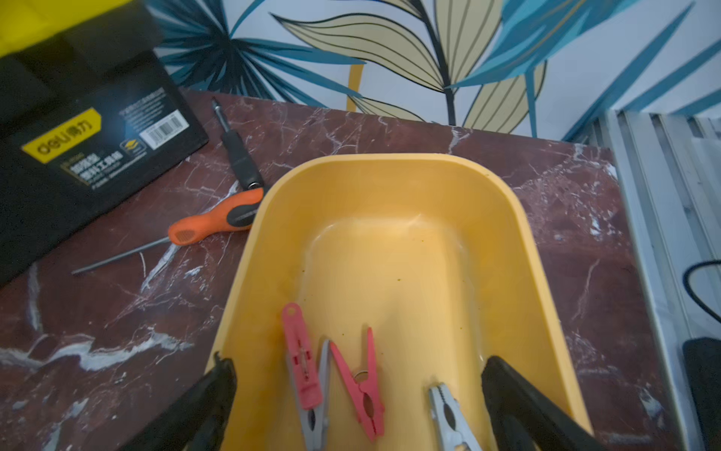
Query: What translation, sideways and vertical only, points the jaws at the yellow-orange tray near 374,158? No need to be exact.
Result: 10 mm right and 46 mm up
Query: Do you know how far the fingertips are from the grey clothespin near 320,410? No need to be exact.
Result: 81 mm
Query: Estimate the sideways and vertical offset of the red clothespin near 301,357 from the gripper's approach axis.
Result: 38 mm left and 58 mm down
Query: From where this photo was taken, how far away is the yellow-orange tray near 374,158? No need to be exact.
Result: 179 mm
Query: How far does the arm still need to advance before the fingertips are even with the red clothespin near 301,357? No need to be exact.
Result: 47 mm
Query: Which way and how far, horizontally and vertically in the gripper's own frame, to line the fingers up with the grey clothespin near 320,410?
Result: 24 mm left and 73 mm down
